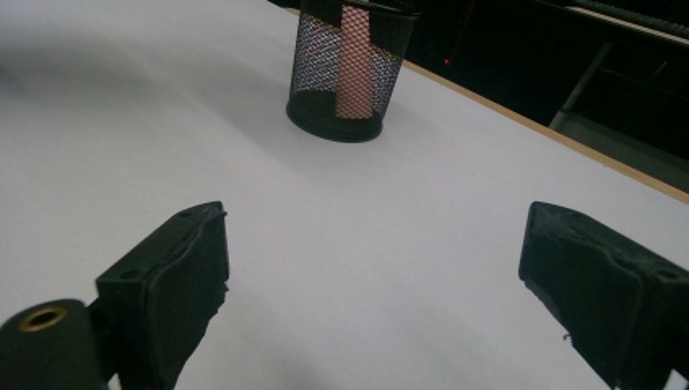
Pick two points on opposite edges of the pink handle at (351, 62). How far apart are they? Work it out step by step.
True size ≈ 2.1 cm
Edge pixels: (340, 62), (371, 62)
Size in pixels = 371 − 340 = 31 px
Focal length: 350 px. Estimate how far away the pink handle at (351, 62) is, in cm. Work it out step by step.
Depth = focal length × true size ÷ size in pixels = 350 × 2.1 ÷ 31 = 23.7 cm
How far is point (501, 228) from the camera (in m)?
0.229
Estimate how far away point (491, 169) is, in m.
0.292
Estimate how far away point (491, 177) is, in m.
0.280
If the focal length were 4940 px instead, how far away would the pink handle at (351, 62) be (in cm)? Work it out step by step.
Depth = focal length × true size ÷ size in pixels = 4940 × 2.1 ÷ 31 = 334.6 cm
